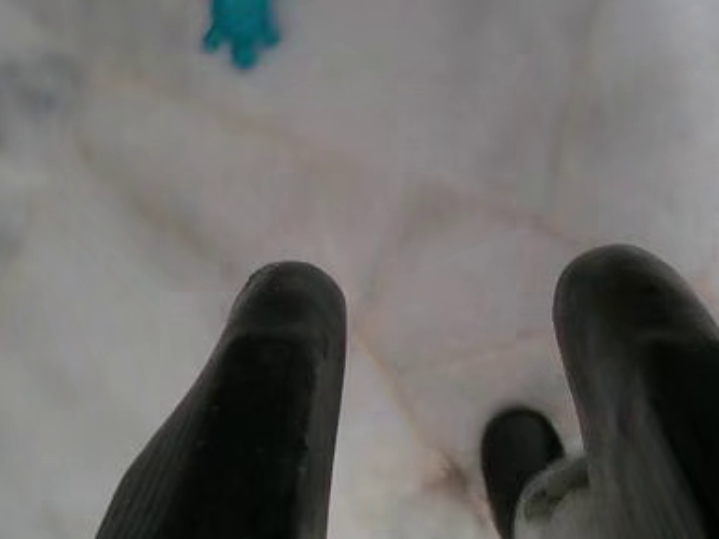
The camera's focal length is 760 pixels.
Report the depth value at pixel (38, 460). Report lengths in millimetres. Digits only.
656
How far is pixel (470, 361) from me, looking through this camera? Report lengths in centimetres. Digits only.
61.6
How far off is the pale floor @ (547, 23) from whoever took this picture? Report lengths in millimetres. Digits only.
615
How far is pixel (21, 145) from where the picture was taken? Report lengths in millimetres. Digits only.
658
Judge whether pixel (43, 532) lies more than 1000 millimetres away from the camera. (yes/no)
No.
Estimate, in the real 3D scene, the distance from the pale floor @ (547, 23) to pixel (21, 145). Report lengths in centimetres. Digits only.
46.1
